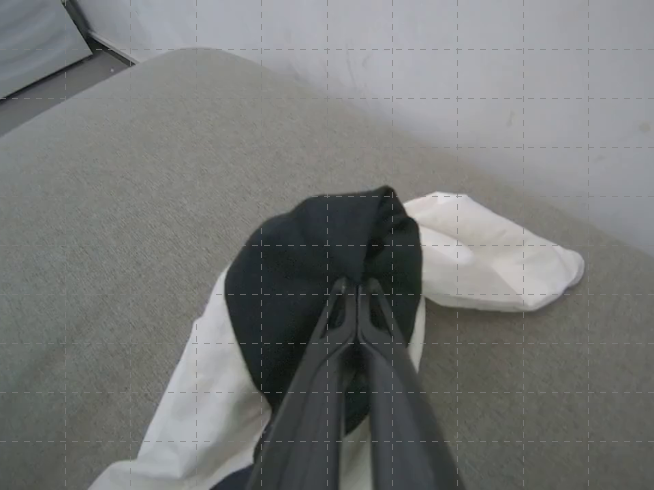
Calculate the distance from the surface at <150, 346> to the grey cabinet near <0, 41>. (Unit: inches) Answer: Looks like 72.4 inches.
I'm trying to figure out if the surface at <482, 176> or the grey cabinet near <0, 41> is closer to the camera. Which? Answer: The surface at <482, 176>.
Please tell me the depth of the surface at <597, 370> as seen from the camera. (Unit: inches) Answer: I'd say 7.9 inches.
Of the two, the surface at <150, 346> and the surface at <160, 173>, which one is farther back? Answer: The more distant is the surface at <160, 173>.
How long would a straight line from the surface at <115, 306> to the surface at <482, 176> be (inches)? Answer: Looks like 13.3 inches.
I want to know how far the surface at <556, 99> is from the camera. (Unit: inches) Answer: It's roughly 12.6 inches from the lens.
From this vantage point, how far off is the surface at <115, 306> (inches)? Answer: Roughly 10.3 inches from the viewpoint.
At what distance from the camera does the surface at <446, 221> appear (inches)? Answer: I'd estimate 9.8 inches.
